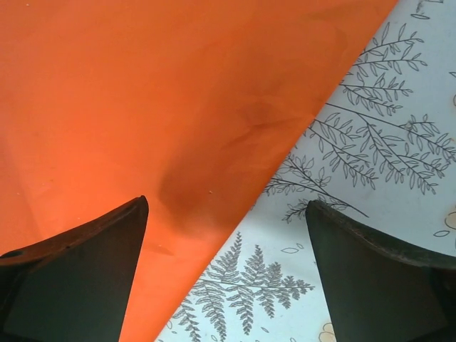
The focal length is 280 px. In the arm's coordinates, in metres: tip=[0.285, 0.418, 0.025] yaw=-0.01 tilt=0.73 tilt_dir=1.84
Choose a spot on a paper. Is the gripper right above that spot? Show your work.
Paper: pixel (409, 55)
Going straight down, the gripper lands at: (231, 200)
Offset right in the picture: about 0.083 m
Offset up in the picture: about 0.076 m
Picture right, in the arm's axes = (cos(yaw), sin(yaw)) = (cos(-0.01), sin(-0.01)) = (1.000, -0.010)
Picture up, in the arm's axes = (-sin(yaw), cos(yaw)) = (0.010, 1.000)
Move = offset right * picture right + offset up * picture up = 0.083 * (1.000, -0.010) + 0.076 * (0.010, 1.000) = (0.084, 0.075) m
New position = tip + move = (0.285, 0.418) + (0.084, 0.075) = (0.369, 0.493) m
Length of the move = sqrt(0.084^2 + 0.075^2) = 0.113 m
Lined up (within 0.02 m)? 0.113 >= 0.02, so no
